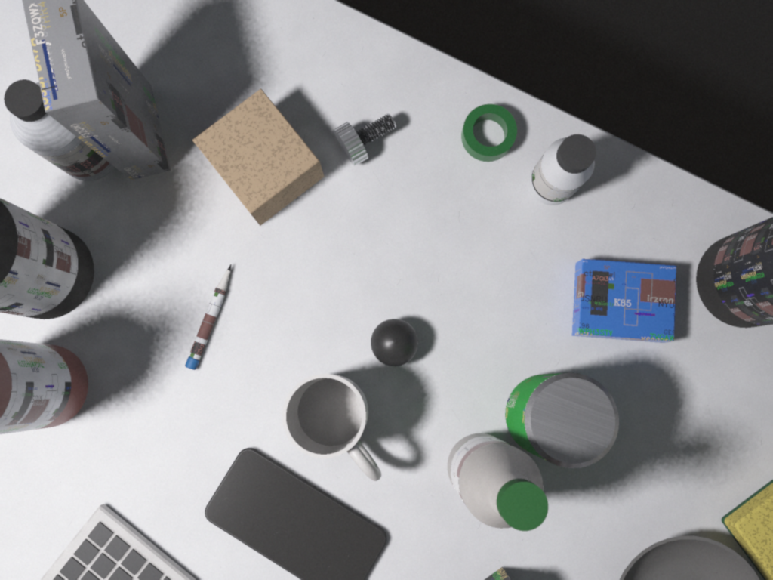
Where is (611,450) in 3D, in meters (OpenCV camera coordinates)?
(0.205, 0.146, 0.723)

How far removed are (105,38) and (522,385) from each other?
44.8 cm

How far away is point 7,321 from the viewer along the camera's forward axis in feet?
2.42

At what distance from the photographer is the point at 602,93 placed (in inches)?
58.98

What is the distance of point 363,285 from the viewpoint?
0.74m

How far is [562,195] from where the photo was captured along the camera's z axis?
708 millimetres

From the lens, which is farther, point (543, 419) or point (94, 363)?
point (94, 363)

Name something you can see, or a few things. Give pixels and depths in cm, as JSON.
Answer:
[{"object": "box", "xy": [95, 87], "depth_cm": 56.3}]

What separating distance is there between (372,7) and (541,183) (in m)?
1.06

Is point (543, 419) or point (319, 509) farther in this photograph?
point (319, 509)

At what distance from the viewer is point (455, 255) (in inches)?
29.28

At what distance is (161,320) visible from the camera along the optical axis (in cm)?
73.6

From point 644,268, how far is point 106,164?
0.50 metres

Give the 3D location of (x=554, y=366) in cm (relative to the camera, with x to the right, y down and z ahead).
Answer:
(15.5, 7.1, 73.2)

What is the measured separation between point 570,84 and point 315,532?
110.4 cm

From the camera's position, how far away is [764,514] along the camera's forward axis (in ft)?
2.25

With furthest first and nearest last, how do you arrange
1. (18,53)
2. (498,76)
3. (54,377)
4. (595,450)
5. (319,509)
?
(498,76), (18,53), (319,509), (54,377), (595,450)

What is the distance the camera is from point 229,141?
0.70 meters
